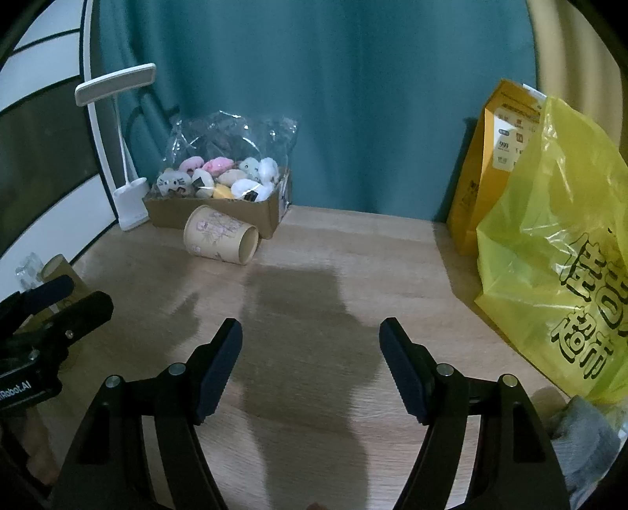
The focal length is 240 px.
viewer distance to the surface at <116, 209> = 40 centimeters
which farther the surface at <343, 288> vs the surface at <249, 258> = the surface at <249, 258>
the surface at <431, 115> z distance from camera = 26 centimeters
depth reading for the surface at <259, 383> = 19 centimeters
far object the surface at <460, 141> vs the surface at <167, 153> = the surface at <167, 153>
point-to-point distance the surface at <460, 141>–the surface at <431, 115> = 6 centimeters
